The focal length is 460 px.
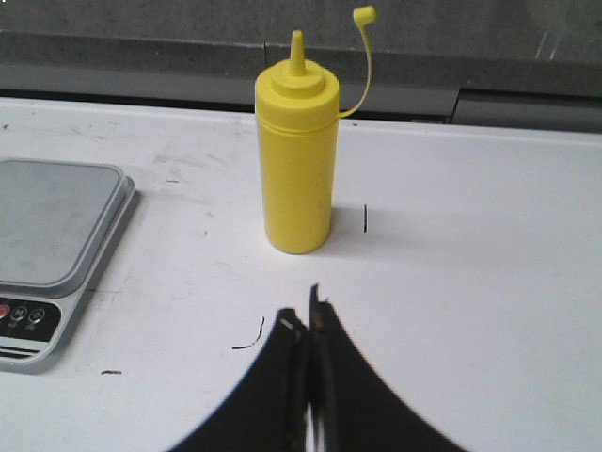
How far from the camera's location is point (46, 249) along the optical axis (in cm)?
38.6

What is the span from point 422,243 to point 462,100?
0.690ft

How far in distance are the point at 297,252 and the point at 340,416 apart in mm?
359

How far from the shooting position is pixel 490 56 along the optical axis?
0.493 metres

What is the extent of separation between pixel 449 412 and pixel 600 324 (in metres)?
0.157

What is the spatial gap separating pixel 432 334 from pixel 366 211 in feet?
0.469

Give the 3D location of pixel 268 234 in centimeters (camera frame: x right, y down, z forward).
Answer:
(-2.8, 1.9, 43.3)

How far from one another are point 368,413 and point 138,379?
1.060ft

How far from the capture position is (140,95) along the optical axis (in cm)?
58.9

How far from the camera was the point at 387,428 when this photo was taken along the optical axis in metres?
0.064

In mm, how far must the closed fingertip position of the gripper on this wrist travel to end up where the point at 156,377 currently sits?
274

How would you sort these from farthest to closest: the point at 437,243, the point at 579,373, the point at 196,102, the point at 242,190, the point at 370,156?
the point at 196,102, the point at 370,156, the point at 242,190, the point at 437,243, the point at 579,373

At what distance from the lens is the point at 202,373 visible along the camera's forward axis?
353mm

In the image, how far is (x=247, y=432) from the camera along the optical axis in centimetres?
6.4

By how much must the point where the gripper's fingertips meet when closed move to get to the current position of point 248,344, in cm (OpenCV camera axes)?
(-4.2, 7.1, 25.4)

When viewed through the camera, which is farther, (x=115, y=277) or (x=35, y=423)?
(x=115, y=277)

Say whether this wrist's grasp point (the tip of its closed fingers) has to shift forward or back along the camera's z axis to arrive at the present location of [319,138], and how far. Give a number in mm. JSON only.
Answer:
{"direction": "forward", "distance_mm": 212}

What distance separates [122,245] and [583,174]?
0.484 m

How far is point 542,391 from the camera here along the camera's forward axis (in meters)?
0.344

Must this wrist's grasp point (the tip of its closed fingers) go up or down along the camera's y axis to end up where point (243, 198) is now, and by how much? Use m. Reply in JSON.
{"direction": "up", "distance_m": 0.049}

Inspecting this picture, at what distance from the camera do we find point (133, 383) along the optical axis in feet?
1.139

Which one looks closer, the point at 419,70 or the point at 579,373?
the point at 579,373

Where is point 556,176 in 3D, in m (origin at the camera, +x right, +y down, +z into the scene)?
(0.279, -0.041, 0.504)

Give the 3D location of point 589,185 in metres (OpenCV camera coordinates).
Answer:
(0.308, -0.031, 0.494)

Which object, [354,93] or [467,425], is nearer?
[467,425]

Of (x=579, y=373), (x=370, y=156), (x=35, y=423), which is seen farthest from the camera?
(x=370, y=156)

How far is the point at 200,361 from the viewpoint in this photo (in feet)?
1.180
